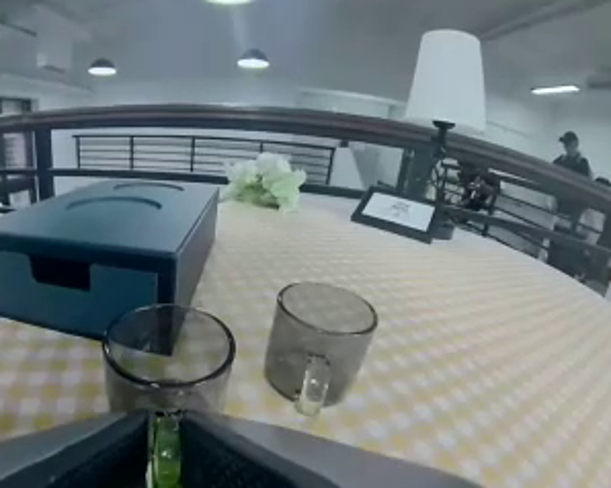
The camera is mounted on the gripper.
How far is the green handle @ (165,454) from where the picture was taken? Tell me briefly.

I'd say 8.7 cm.

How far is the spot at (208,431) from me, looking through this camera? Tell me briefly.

About 8.3 cm from the camera.

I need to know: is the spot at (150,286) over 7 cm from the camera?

yes

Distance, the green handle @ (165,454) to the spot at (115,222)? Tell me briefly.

roughly 15.6 cm

